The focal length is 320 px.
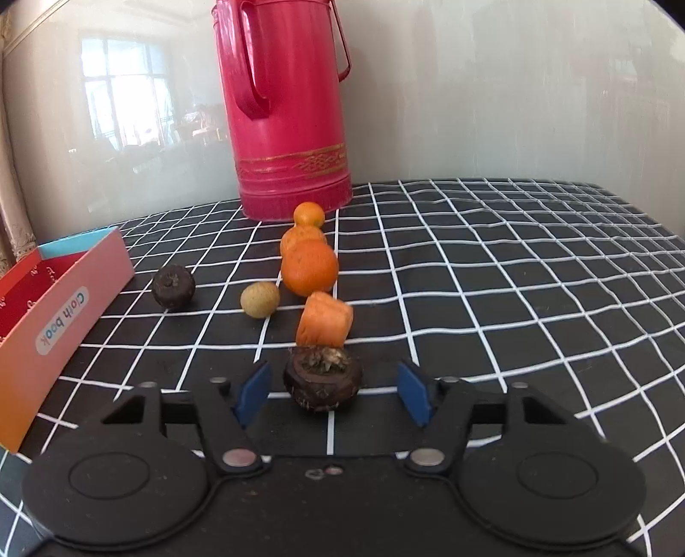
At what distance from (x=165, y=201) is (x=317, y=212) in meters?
0.34

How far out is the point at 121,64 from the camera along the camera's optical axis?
34.6 centimetres

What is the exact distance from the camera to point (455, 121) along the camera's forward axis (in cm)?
41.6

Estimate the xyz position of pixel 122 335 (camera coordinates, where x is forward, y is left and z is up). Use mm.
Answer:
(210, 167, -35)

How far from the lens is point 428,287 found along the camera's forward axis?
22.3 centimetres

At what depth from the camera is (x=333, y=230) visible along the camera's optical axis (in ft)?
1.05

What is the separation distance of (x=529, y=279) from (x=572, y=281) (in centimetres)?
4.2

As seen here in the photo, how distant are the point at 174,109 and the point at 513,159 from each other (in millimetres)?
561

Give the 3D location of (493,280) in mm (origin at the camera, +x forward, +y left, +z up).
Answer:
(222, -121, 8)

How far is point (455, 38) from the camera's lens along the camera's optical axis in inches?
13.42

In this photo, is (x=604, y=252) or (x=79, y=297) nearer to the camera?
(x=79, y=297)

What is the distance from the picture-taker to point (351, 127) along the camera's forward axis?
42.8 cm

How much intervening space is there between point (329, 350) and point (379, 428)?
4.4 centimetres

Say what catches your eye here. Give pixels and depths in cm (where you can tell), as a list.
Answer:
- box (64, 326): 18.4 cm
- kumquat (308, 214): 30.9 cm
- pale round fruit (260, 300): 20.3 cm
- tall red thermos (291, 107): 29.3 cm
- dark brown water chestnut (323, 381)
- black checked tablecloth (514, 279): 22.0 cm

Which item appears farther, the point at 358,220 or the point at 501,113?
the point at 501,113

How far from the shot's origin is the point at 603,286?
197mm

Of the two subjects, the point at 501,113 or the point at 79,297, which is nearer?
the point at 79,297

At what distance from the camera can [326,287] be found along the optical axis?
217 mm
